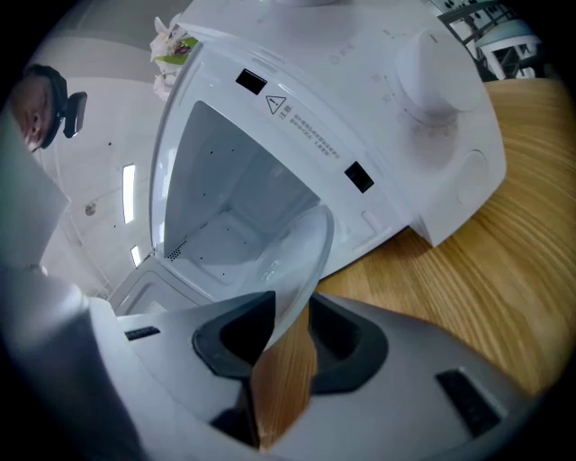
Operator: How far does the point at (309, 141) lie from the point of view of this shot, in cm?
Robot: 8.1 cm
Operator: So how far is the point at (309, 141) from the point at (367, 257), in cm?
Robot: 12.8 cm
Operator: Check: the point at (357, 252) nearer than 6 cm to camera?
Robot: No
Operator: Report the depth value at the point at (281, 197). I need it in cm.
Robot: 36.4 cm
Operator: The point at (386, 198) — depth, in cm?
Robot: 9.1 cm
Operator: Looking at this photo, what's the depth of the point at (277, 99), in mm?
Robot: 68 mm
